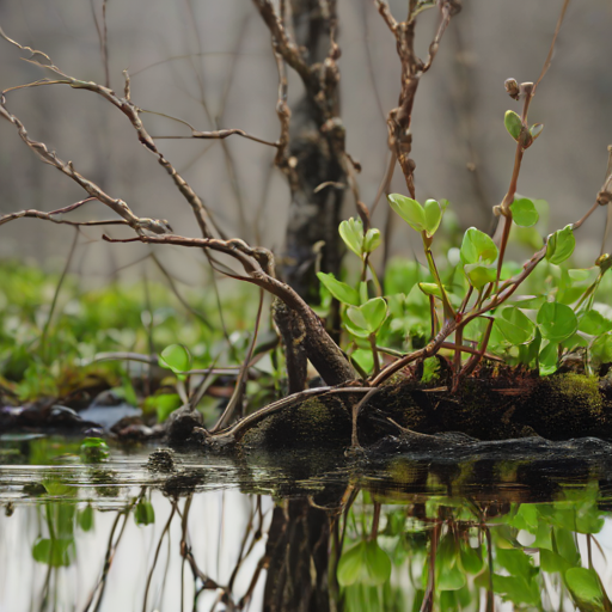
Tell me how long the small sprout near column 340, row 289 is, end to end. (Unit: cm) 2.8 centimetres.
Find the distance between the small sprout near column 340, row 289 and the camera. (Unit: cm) 40.7 centimetres.
